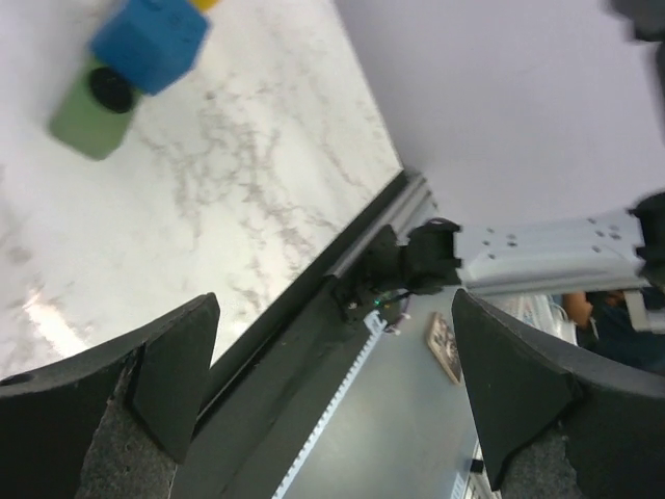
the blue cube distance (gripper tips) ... 10.4 inches
